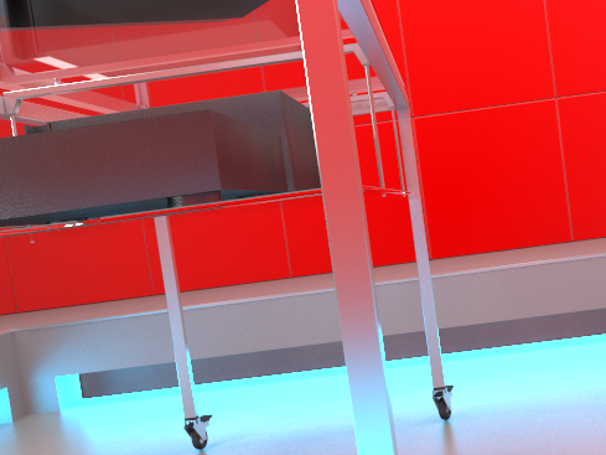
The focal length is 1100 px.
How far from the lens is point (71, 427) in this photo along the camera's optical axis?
9.47 feet

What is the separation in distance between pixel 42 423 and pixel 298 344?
722mm

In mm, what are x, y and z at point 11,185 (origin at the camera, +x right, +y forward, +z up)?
(-275, 1079, 39)

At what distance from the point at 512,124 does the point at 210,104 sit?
2.41 metres

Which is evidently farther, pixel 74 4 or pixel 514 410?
pixel 514 410

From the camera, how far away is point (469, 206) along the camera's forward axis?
3822 millimetres

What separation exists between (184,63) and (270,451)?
97 cm

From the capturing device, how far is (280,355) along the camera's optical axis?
131 inches

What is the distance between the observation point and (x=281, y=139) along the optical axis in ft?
5.06

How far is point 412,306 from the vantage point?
3.06 m

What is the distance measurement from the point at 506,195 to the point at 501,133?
21 centimetres

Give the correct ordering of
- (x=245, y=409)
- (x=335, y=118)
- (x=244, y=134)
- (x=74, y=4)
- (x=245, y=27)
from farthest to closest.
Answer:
1. (x=245, y=409)
2. (x=245, y=27)
3. (x=244, y=134)
4. (x=74, y=4)
5. (x=335, y=118)

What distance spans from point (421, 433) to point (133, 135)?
4.20ft

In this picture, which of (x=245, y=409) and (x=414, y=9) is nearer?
(x=245, y=409)

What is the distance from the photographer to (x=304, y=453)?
2.15 meters

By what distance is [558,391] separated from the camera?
7.88ft

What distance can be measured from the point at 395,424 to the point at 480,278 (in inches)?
33.0

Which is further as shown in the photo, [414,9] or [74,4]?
[414,9]

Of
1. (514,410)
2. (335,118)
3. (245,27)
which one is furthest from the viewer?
(514,410)

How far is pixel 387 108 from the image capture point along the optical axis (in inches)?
88.1

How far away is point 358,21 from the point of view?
114 centimetres

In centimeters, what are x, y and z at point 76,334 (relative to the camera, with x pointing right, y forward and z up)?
(-64, 319, -31)

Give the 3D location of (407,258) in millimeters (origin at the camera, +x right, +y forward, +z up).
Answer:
(367, 3856, -109)
